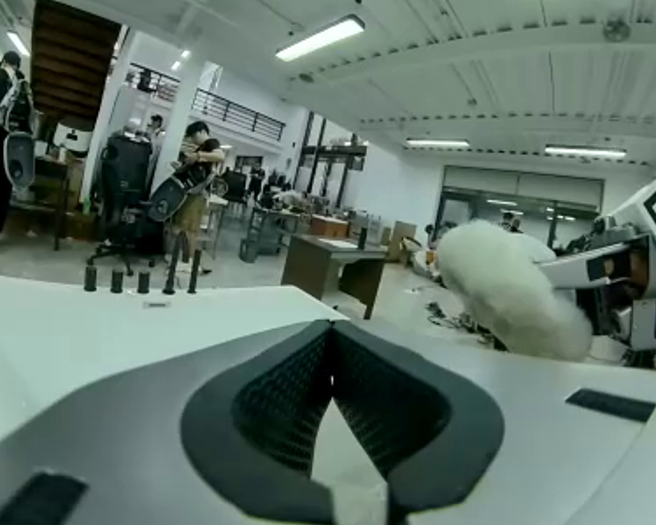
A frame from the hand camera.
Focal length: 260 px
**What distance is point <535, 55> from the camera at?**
5.3 ft

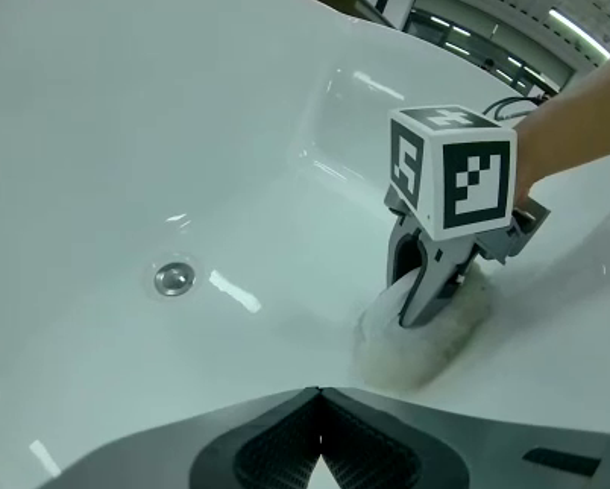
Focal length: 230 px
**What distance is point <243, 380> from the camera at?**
0.9 ft

